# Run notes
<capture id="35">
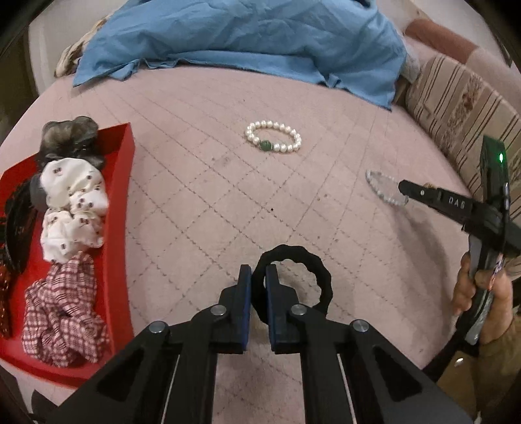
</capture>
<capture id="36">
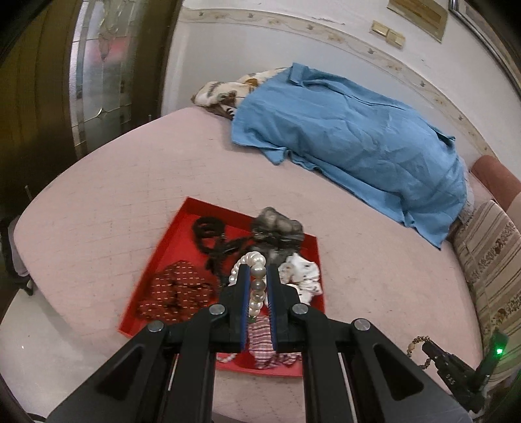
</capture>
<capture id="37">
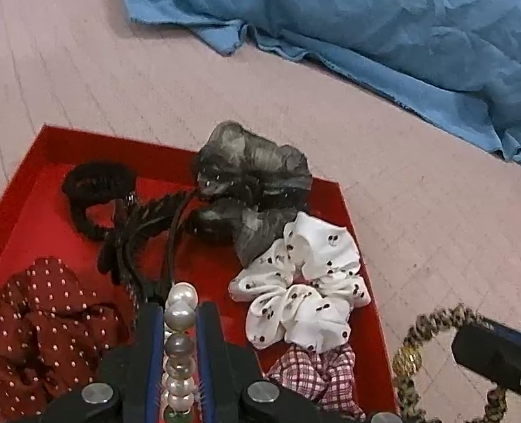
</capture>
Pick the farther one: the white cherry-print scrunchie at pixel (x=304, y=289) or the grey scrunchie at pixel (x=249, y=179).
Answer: The grey scrunchie is deeper.
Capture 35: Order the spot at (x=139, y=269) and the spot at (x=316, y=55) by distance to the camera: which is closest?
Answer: That would be the spot at (x=139, y=269).
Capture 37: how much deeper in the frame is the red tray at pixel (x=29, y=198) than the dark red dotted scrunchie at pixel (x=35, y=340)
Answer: Close to 8.8 centimeters.
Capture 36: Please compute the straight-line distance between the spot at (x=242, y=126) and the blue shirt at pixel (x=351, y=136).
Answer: That's roughly 35.9 centimeters.
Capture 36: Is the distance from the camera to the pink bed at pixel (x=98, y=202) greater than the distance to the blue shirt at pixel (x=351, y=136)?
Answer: No.
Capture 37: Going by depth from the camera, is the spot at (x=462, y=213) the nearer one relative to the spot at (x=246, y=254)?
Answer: No.
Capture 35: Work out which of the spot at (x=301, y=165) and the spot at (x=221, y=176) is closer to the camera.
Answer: I'd say the spot at (x=221, y=176).
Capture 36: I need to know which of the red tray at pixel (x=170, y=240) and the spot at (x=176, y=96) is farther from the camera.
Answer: Farther: the spot at (x=176, y=96)
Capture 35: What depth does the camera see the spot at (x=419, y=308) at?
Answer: Looks like 14.4 centimeters.
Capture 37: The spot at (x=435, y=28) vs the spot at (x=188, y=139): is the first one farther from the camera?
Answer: Yes.
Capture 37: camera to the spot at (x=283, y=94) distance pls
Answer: 48.8 centimeters or so.
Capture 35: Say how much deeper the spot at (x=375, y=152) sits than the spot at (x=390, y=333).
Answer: Close to 15.3 centimeters.
